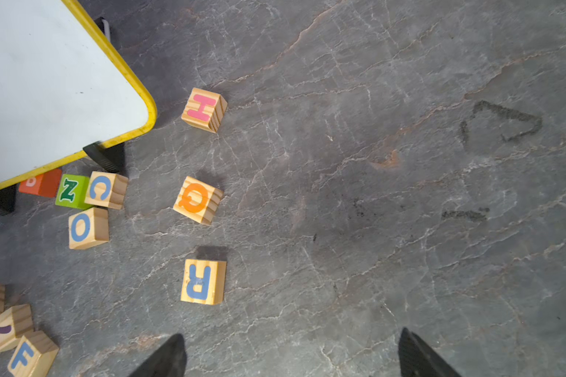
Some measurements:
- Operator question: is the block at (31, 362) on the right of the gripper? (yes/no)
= no
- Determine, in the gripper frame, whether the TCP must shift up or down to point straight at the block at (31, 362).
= down
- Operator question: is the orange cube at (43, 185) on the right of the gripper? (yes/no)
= no
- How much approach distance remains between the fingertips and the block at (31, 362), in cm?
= 7.2
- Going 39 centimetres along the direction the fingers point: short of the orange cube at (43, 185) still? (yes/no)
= no
